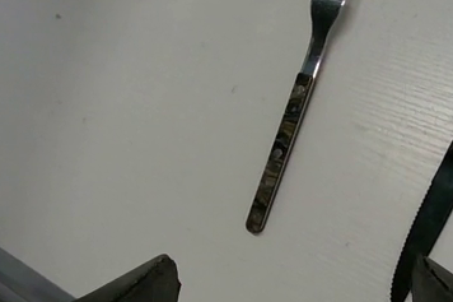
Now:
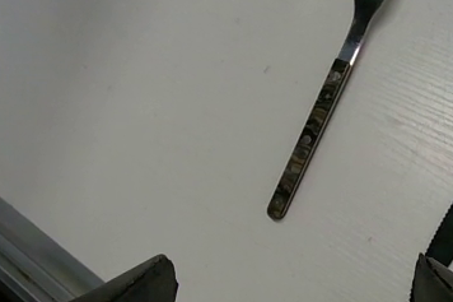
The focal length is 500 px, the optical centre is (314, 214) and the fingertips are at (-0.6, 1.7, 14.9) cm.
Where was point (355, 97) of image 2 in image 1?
[321, 107]
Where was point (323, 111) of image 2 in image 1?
[291, 124]
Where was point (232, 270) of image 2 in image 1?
[217, 287]
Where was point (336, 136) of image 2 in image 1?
[306, 147]
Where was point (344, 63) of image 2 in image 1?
[307, 76]
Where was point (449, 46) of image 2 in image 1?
[406, 51]
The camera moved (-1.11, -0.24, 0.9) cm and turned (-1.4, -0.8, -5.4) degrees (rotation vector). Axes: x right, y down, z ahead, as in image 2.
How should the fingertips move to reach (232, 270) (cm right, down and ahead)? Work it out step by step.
Match in image 1: (217, 287)
Lens distortion: small
Corrected for the turn = (217, 287) rotated by (1.4, 0.8, 5.4) degrees = (219, 265)
Parallax in x = 219 - 232 = -13 px
Pixels from centre = 219 - 314 = -95 px
Depth = (focal length · move right - pixels from centre · move ahead) / parallax = (500 · (-1.11) - (-95) · 0.9) / (-13) = (-555 - (-85.5)) / (-13) = -469.5 / (-13) = 36.1 cm
Right of the camera = (x - centre x) · depth / focal length = (232 - 314) · 36.1 / 500 = -5.9 cm
Down from the camera = (y - centre y) · depth / focal length = (270 - 214) · 36.1 / 500 = 4.0 cm
Offset = (right, down, depth) - fingertips = (-5.9, 4.0, 36.1) - (-0.6, 1.7, 14.9) = (-5.3, 2.3, 21.2) cm
Between the fingers? no
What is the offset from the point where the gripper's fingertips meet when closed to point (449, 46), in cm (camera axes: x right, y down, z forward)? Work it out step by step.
Match in image 1: (406, 51)
Lens distortion: small, but the point shifts too little to triangulate reliably
Depth ≈ 31.7 cm
Right of the camera = (x - centre x) · depth / focal length = (449 - 314) · 31.7 / 500 = 8.6 cm
Down from the camera = (y - centre y) · depth / focal length = (46 - 214) · 31.7 / 500 = -10.7 cm
Offset = (right, down, depth) - fingertips = (8.6, -10.7, 31.7) - (-0.6, 1.7, 14.9) = (9.2, -12.4, 16.8) cm
Between the fingers? no
